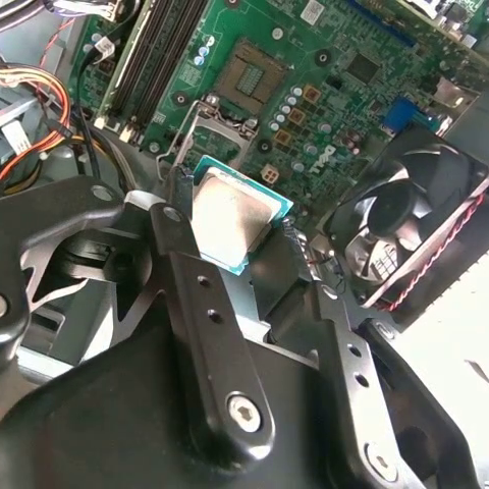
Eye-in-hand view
Question: To head to the cpu seen at (232, 217), should the socket seen at (254, 75) move down or up in the image?
Answer: Down.

Question: Judging by the photo, is the cpu seen at (232, 217) more to the left or more to the right than the motherboard seen at (322, 71)?
Answer: Left.

Question: Looking at this image, is the fan seen at (403, 219) placed to the right or the left of the cpu seen at (232, 217)?
Answer: Right.

Question: Using the wrist camera's axes, express the position of the fan seen at (403, 219) relative to the socket seen at (254, 75) as left/right, up/down and forward/back distances.
Answer: Right: 2.9 inches; down: 4.3 inches; back: 2.7 inches.

Question: Regarding the picture, is the fan seen at (403, 219) down or up from the motherboard seen at (322, 71)?
Answer: Down.

Question: Is the cpu seen at (232, 217) farther from the camera or closer to it than the motherboard seen at (322, 71)?
Answer: Closer.

Question: Can you confirm whether the socket seen at (254, 75) is wider than 0.89 inches? Yes or no?
Answer: Yes.

